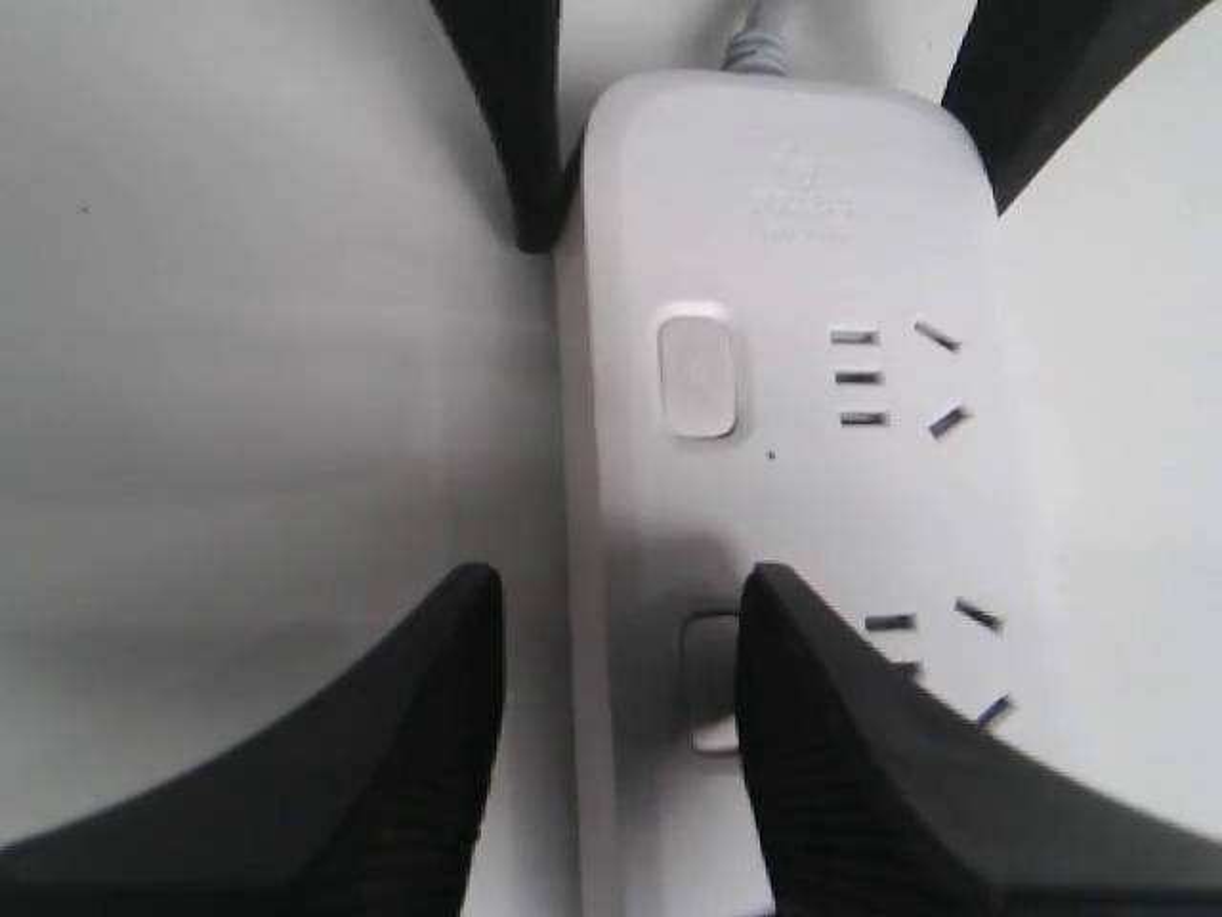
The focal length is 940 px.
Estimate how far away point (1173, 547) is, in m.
0.181
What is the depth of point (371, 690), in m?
0.084
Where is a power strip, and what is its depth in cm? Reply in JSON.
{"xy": [787, 377], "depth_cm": 13.8}
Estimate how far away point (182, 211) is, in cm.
15.1
